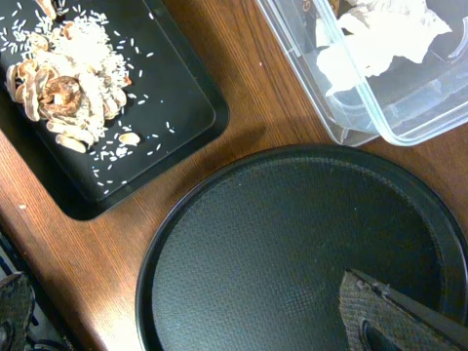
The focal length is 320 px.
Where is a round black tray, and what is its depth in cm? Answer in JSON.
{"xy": [306, 213], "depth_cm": 34.3}
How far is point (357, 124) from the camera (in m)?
0.31
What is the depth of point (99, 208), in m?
0.34
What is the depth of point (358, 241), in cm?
34.7
